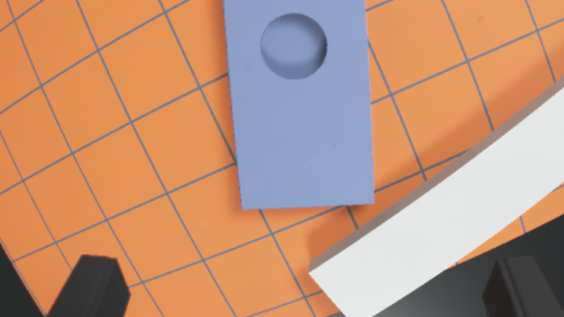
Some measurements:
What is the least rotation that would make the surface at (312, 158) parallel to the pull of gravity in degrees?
90 degrees
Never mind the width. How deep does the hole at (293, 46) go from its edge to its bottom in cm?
0.5 cm
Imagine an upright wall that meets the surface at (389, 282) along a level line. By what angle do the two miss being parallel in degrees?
90 degrees
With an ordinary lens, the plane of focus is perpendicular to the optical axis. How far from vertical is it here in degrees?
75 degrees
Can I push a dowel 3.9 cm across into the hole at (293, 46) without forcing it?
No
